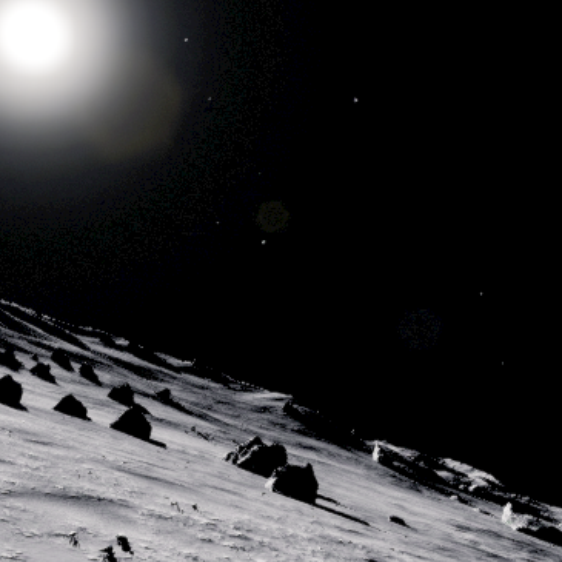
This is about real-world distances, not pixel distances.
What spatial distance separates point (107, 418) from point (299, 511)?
56.9 ft

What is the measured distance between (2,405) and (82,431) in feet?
5.56

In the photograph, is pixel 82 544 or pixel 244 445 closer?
pixel 82 544

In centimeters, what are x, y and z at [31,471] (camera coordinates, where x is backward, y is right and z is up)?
(-440, -201, -159)

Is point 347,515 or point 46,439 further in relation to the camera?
point 347,515

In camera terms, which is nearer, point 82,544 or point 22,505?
point 82,544

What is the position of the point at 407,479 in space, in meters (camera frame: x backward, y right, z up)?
(-74.27, 19.77, -30.48)

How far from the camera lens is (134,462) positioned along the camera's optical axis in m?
7.47

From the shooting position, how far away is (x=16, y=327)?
64.5 m

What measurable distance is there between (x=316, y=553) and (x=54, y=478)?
7.89 feet

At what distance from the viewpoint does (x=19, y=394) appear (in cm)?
1311

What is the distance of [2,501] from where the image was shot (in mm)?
3223

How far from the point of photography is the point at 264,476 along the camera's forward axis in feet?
54.6

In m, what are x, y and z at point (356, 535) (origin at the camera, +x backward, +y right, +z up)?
(-7.28, 1.17, -3.76)

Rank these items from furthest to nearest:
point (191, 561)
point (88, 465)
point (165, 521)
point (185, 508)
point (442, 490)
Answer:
1. point (442, 490)
2. point (88, 465)
3. point (185, 508)
4. point (165, 521)
5. point (191, 561)

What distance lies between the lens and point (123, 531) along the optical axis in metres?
3.36

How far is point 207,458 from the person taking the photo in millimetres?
16903

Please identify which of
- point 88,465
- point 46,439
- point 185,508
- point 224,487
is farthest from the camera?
point 224,487

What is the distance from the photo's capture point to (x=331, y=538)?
5.98 meters

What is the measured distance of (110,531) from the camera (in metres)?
3.26

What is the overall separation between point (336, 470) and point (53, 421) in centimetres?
3331

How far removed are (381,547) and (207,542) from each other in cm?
388

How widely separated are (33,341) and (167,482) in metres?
58.0
